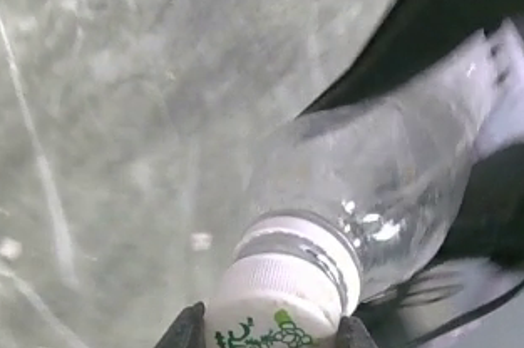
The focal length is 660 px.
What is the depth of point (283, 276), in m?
0.131
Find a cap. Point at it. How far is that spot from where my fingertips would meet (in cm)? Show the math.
Where the fingertips would meet: at (281, 326), depth ≈ 14.9 cm
Cap: at (278, 307), depth ≈ 12.9 cm
Ahead = object depth − fingertip depth = 12.9 − 14.9 = -2.0 cm
Right of the fingertips ≈ 0.0 cm
Down from the fingertips ≈ -0.6 cm
Distance = √(ahead² + right² + down²) = √((-2.0)² + 0.0² + (-0.6)²) = 2.1 cm
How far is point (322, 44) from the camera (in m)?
0.452
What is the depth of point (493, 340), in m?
0.635
